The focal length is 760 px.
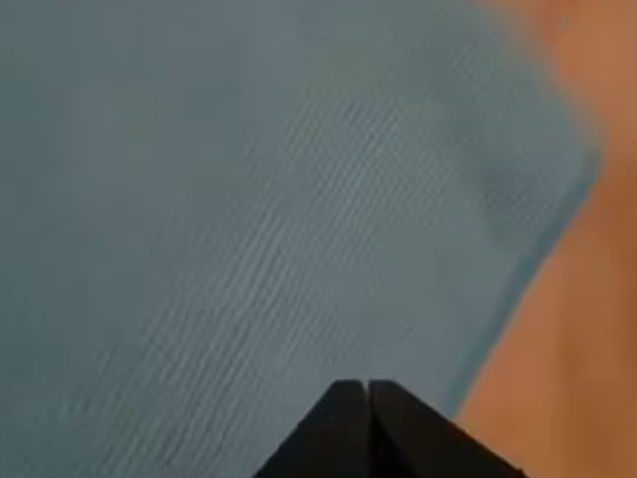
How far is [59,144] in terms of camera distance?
0.426ft

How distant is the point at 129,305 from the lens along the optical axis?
0.133m

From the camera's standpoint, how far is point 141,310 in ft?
0.441

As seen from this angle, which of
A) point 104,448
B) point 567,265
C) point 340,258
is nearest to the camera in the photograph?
point 104,448

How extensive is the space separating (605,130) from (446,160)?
2.74 inches

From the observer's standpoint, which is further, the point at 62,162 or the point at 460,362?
the point at 460,362

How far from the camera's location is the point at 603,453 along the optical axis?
0.685 feet

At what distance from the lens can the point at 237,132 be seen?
151mm

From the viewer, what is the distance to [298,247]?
0.157 m

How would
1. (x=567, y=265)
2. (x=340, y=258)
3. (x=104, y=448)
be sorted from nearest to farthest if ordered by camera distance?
(x=104, y=448) → (x=340, y=258) → (x=567, y=265)

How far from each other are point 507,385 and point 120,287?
0.339 feet

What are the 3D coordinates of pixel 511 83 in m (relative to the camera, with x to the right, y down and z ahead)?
(0.051, -0.041, 0.205)

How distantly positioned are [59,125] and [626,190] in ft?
0.556

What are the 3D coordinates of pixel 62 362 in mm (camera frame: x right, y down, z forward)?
(-43, 21, 125)

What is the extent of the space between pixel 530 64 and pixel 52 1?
130mm

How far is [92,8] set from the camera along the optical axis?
0.449 ft

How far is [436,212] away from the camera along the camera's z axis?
0.597 ft

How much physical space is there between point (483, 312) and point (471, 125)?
47 mm

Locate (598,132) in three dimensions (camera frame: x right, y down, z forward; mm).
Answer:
(82, -31, 226)

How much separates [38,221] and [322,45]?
0.074 metres

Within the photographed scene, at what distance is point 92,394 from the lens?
127mm

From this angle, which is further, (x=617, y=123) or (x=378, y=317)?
(x=617, y=123)
